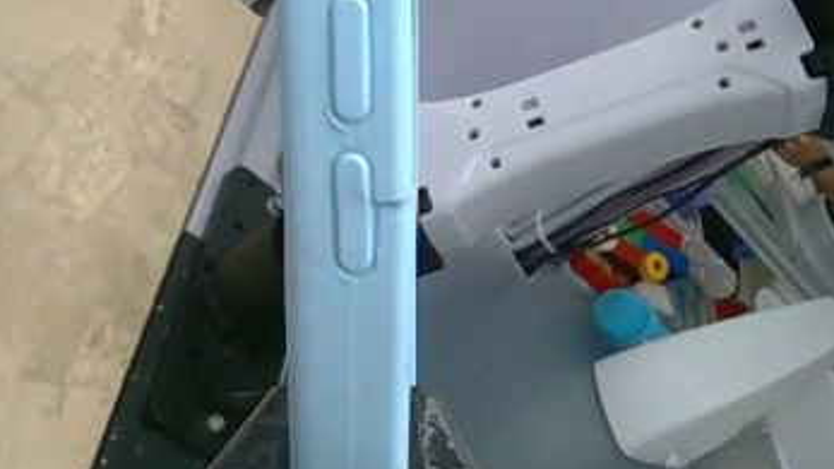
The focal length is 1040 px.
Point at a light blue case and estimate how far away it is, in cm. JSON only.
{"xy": [371, 325], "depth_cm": 9.5}
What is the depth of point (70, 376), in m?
0.49
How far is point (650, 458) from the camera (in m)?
0.88
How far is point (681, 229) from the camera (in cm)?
110.9
